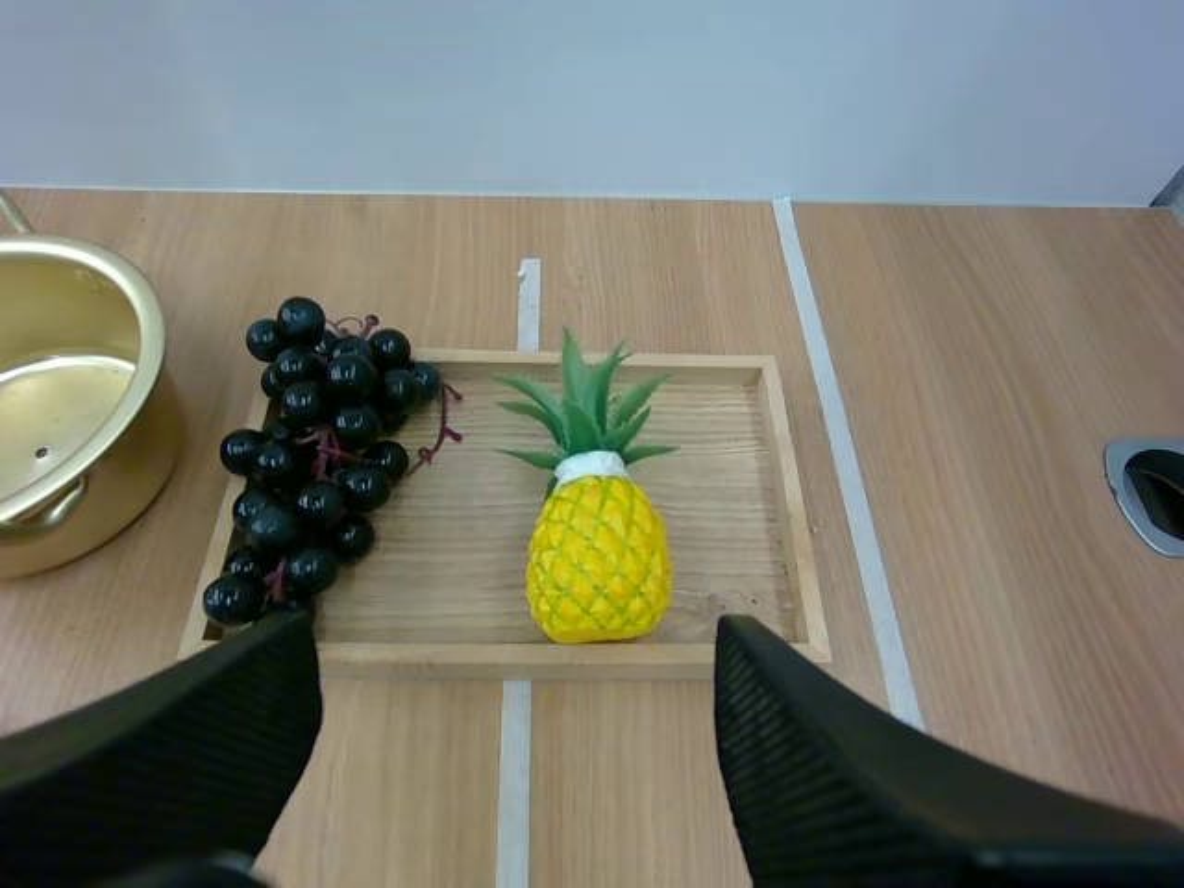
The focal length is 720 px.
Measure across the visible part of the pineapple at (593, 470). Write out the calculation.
True size ≈ 13.0 cm
Edges: (572, 338), (620, 639)
Size in the image = √((620 − 572)² + (639 − 338)²) = 305 px
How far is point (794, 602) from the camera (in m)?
0.315
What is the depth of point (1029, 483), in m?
0.368
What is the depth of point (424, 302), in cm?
41.8
